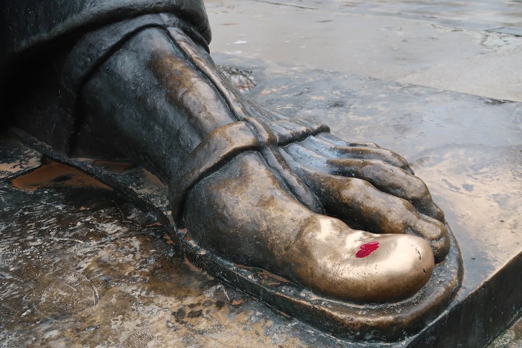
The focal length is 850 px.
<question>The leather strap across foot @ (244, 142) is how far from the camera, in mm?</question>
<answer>2071 mm</answer>
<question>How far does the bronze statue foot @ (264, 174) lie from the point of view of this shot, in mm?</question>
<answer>2046 mm</answer>
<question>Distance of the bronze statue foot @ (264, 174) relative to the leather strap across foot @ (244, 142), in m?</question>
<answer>0.095 m</answer>
